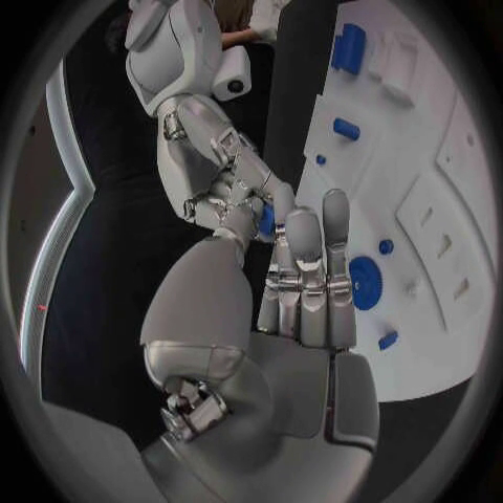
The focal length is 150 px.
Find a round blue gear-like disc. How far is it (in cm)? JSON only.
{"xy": [366, 275], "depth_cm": 15.6}
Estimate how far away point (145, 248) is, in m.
0.69
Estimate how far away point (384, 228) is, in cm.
13.3
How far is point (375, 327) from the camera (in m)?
0.15
